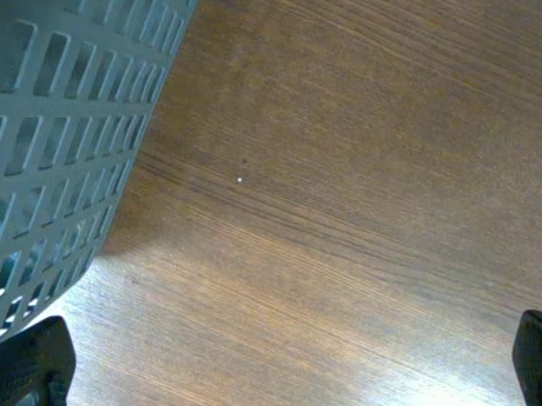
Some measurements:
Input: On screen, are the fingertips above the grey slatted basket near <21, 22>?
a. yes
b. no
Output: b
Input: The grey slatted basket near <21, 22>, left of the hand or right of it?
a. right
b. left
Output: b
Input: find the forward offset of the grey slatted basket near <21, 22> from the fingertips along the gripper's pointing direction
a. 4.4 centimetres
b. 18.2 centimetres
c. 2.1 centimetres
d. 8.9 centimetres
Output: d
